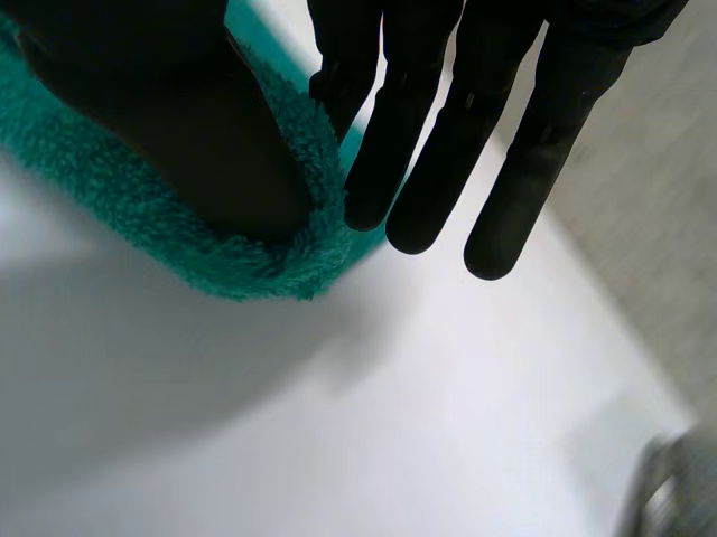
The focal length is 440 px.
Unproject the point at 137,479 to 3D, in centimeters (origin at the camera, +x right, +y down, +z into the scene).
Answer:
(-5.4, 5.3, 10.8)

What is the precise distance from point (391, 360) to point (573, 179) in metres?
0.500

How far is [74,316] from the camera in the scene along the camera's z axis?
0.388 ft

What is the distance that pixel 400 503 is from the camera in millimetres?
157

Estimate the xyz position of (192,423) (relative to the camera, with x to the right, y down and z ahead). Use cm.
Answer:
(-4.6, 4.5, 12.4)

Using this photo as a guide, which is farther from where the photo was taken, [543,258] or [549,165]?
[543,258]

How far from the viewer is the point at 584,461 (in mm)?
268

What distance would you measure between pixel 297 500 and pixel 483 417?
0.392 feet

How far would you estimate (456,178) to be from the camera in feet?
0.455

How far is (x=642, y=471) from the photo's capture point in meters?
0.315

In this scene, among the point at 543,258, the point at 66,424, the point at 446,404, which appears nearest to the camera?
the point at 66,424

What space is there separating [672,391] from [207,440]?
0.614m

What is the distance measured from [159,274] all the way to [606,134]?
586mm

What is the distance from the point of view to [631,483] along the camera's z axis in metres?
0.297

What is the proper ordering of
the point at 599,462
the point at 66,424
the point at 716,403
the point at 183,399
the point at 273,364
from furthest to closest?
the point at 716,403 → the point at 599,462 → the point at 273,364 → the point at 183,399 → the point at 66,424

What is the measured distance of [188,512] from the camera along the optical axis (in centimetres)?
11.1

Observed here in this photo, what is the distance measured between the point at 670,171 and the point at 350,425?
552 mm

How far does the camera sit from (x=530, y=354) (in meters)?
0.298

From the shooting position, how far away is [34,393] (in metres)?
0.104

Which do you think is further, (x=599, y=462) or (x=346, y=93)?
(x=599, y=462)

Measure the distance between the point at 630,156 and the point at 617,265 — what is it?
5.50 inches

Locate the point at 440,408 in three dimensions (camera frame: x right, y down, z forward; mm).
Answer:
(39, 66, 201)

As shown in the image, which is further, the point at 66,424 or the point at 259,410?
the point at 259,410
